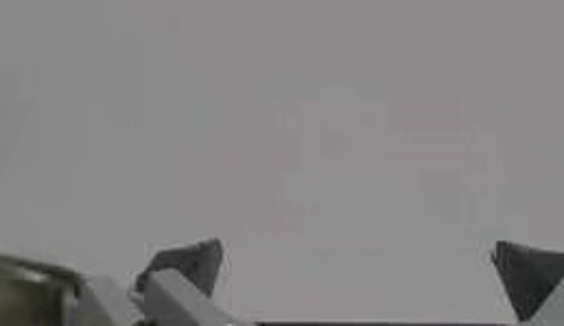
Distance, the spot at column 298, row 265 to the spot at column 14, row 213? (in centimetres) 30.2 centimetres.
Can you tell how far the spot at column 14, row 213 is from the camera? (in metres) 0.703 metres.
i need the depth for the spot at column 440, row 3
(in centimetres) 48.6 centimetres.
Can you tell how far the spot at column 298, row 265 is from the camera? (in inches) 22.3 inches.
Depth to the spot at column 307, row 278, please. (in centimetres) 56.2 centimetres.
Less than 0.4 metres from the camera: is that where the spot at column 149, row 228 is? Nope.
